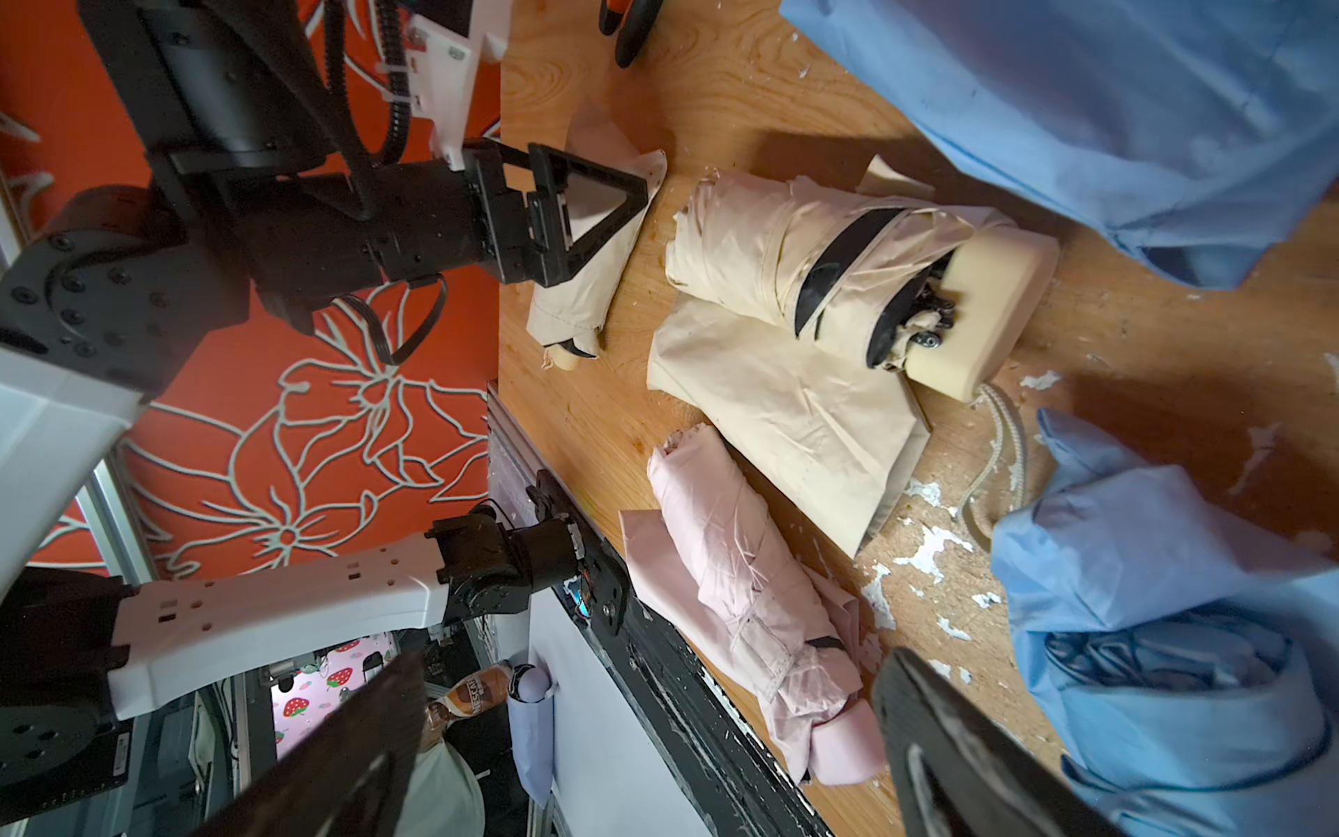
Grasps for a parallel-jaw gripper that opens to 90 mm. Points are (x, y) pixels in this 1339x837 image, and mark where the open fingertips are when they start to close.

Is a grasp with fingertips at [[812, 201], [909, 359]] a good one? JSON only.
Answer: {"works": false, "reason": "too_narrow"}

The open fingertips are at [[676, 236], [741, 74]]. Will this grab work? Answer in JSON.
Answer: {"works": false, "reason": "misses"}

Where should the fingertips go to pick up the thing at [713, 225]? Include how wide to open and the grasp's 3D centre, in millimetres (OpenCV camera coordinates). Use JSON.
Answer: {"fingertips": [[762, 337], [864, 164]], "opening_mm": 85, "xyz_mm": [70, -63, 218]}

